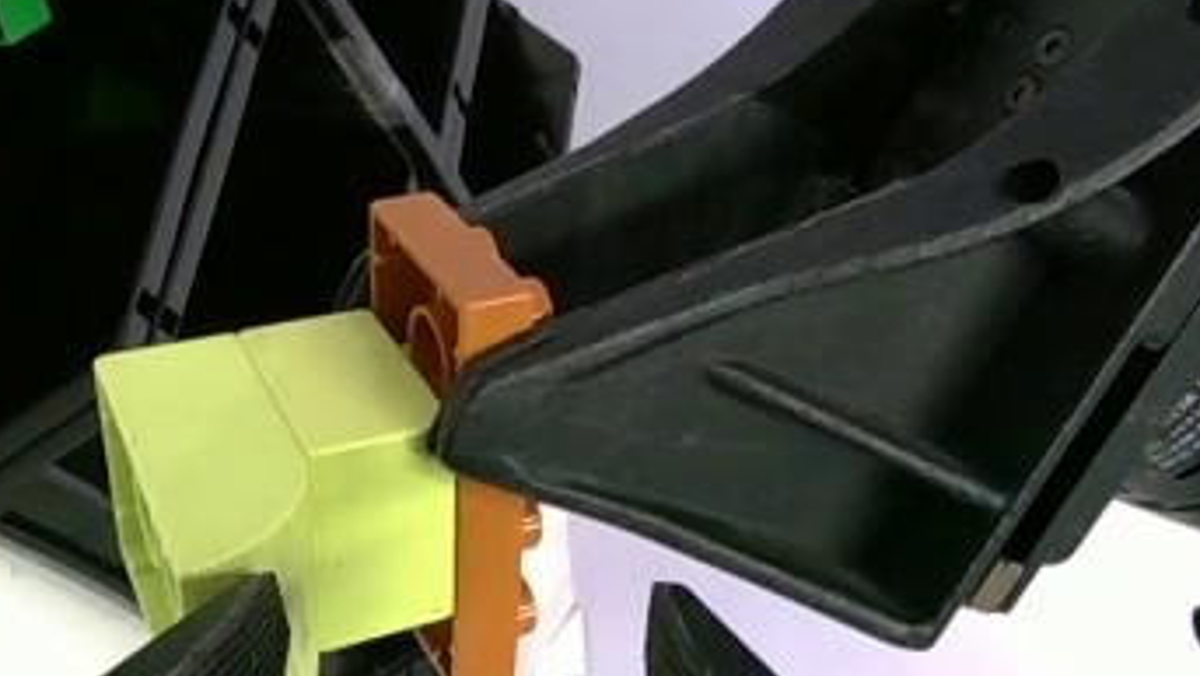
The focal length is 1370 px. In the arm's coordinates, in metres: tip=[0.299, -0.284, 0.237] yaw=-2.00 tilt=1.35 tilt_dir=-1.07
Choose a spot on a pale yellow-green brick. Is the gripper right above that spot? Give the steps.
Pale yellow-green brick: at (253, 492)
Spot straight below the gripper: left of the picture
Error right in the picture ≈ 0.001 m
Error up in the picture ≈ 0.012 m
Picture right, in the arm's axes = (cos(yaw), sin(yaw)) = (cos(-2.00), sin(-2.00)) = (-0.416, -0.909)
Picture up, in the arm's axes = (-sin(yaw), cos(yaw)) = (0.909, -0.416)
Move = error right × picture right + error up × picture up = 0.001 × (-0.416, -0.909) + 0.012 × (0.909, -0.416) = (0.010, -0.006) m
Target = tip + move = (0.299, -0.284) + (0.010, -0.006) = (0.309, -0.290) m
Length of the move = √(0.010² + (-0.006)²) = 0.012 m
Lined up (within 0.02 m)? 0.012 < 0.02, so yes
